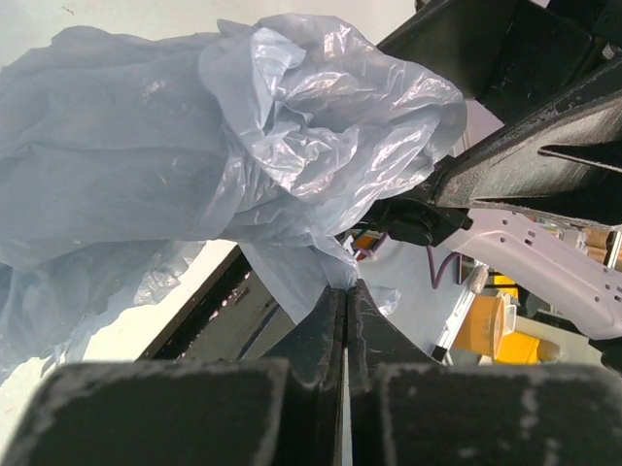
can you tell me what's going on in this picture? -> a close-up from a gripper's camera shows dark gripper fingers at a crumpled, translucent bluish-grey plastic bag over a white surface, with a pale robot arm and some yellow and orange items in the background.
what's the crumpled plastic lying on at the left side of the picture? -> a white surface
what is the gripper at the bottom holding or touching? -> its fingertips are at the lower edge of a thin bluish-grey plastic bag.
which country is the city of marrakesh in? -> morocco
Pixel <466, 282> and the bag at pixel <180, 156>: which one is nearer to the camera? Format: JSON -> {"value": "bag at pixel <180, 156>"}
